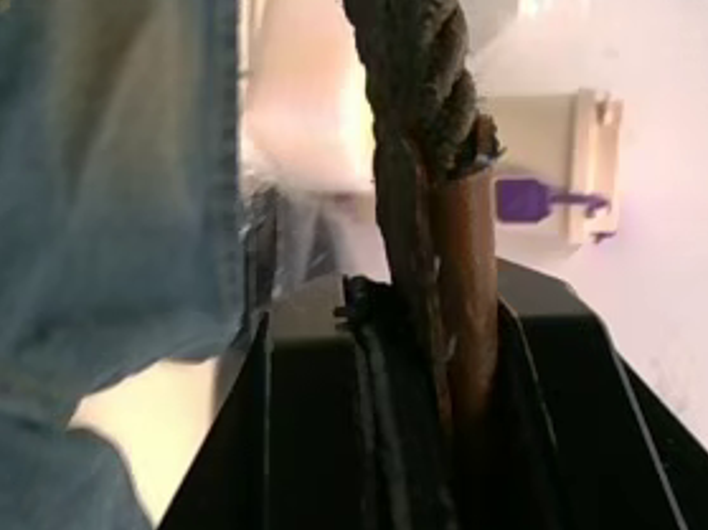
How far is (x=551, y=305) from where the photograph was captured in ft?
0.252

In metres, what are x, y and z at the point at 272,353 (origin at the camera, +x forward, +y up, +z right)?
(0.073, -0.006, -0.006)

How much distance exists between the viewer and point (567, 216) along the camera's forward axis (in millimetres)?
589

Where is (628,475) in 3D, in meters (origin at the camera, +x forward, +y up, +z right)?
(0.065, -0.014, 0.018)

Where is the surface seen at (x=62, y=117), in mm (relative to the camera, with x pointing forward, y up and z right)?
(298, 44, -88)

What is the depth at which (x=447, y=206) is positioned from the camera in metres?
0.069

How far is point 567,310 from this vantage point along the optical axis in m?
0.076

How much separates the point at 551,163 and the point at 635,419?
524 mm

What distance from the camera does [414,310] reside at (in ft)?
0.242

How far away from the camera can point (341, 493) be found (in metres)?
0.064

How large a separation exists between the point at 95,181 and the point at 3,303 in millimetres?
68

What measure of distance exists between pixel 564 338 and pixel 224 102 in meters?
0.413

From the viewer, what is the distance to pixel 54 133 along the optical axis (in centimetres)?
29.7

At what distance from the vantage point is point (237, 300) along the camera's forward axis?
482 mm

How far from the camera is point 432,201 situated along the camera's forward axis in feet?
0.227
